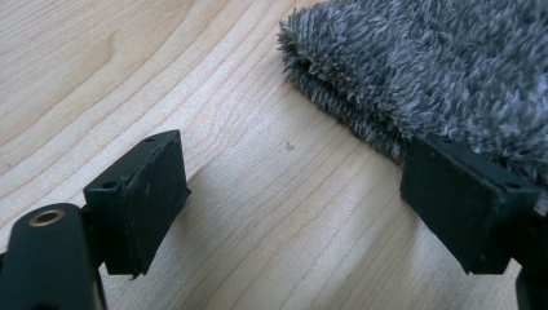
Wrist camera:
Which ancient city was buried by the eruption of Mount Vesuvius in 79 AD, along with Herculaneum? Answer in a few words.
Pompeii

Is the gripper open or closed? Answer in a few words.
It is open.

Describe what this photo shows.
A black two-fingered gripper reaches in from the left and right edges above a pale wooden surface with visible grain. A fluffy grey piece of fabric lies in the upper right, partly behind the right finger.

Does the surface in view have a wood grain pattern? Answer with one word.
Yes

From this vantage point, how far off is point x=328, y=216?
roughly 10.1 cm

